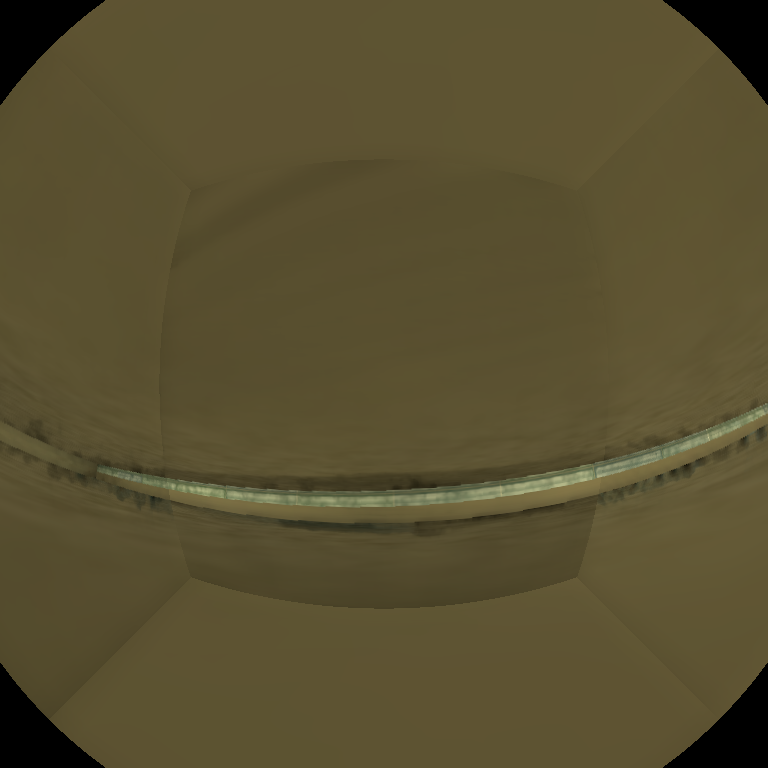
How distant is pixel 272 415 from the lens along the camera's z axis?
8.37 inches

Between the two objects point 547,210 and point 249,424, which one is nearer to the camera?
point 547,210

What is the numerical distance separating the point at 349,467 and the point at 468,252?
1.290 feet

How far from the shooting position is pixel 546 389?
18.0 cm

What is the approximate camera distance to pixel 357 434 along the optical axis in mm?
260

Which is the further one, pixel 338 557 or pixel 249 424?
pixel 249 424

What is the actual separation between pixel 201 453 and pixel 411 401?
365 mm

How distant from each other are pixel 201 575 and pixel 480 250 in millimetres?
141

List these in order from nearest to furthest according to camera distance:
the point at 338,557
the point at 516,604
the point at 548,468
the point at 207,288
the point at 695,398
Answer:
1. the point at 516,604
2. the point at 207,288
3. the point at 338,557
4. the point at 695,398
5. the point at 548,468

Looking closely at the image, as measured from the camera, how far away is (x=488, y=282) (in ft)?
0.307

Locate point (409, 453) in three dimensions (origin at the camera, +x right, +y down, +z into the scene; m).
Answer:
(0.031, 0.085, 0.341)

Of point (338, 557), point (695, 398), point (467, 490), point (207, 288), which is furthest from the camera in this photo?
point (467, 490)

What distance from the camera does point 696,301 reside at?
0.083m

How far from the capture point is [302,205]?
0.066 meters

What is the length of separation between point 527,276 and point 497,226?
0.087 ft

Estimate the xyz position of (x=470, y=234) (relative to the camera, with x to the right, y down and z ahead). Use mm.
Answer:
(26, -45, 76)

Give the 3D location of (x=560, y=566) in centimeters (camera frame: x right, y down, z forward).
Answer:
(6.2, 6.4, 7.2)

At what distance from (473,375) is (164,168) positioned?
0.550 ft

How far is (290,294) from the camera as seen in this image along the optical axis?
0.320 feet

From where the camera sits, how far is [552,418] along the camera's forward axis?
242 mm

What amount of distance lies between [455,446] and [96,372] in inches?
14.12

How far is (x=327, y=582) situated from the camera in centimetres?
8.5
